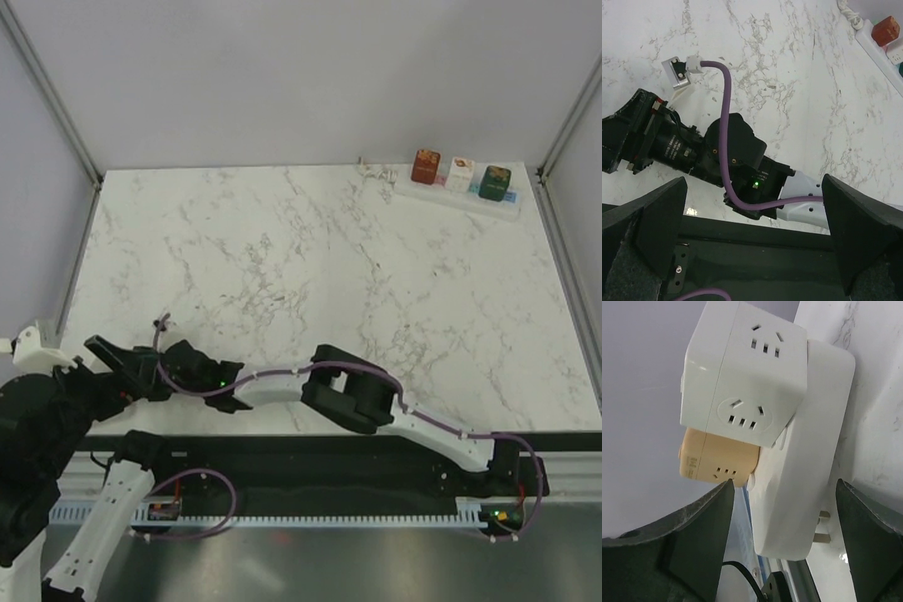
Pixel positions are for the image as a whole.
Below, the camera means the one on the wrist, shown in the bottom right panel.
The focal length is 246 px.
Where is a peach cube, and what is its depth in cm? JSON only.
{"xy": [714, 461], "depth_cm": 18.9}
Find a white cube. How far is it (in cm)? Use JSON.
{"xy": [745, 370], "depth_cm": 12.0}
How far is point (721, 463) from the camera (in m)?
0.19
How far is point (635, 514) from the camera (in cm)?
43.3
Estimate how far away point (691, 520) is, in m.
0.09
